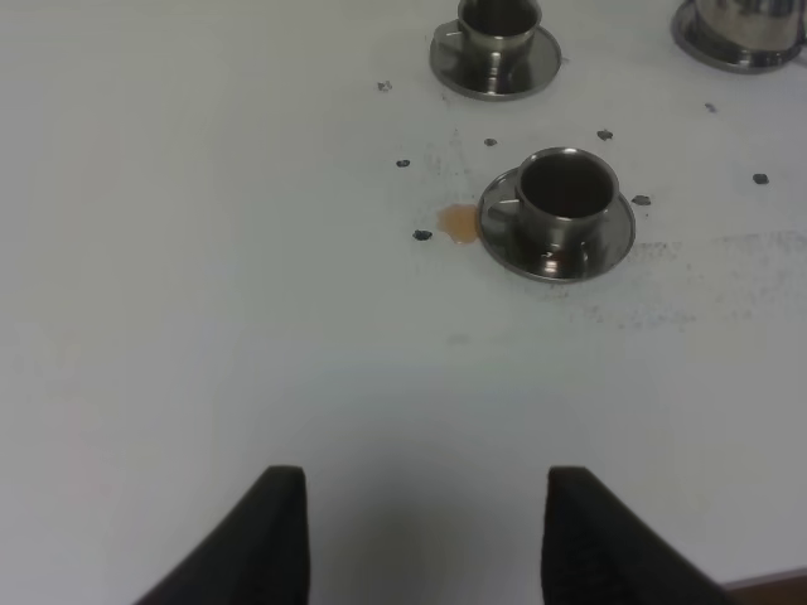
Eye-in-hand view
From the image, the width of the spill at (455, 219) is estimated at 1 inch.
